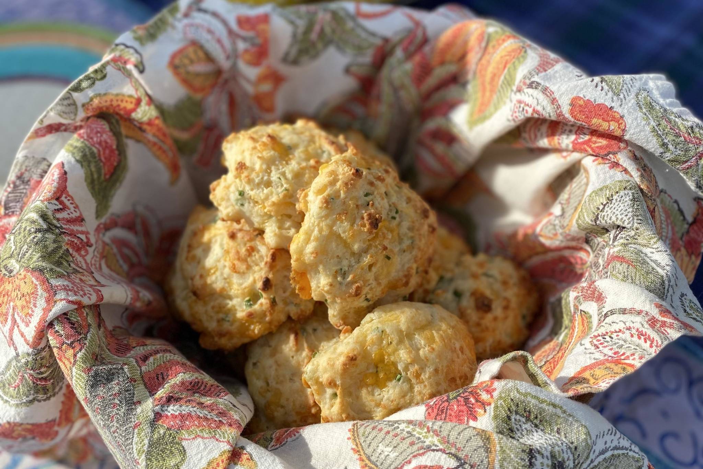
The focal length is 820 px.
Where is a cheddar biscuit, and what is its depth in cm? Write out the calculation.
Position in the image: (360, 238)
Edge pixels: (344, 325), (375, 159)
Apparent size = sqrt((375 - 344)^2 + (325 - 159)^2) = 169 px
Physical size ≈ 7.0 cm
Depth = focal length * physical size / apparent size = 820 * 7.0 / 169 = 34.0 cm
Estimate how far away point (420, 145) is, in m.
0.460
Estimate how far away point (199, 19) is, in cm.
41.8
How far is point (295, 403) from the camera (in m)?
0.350
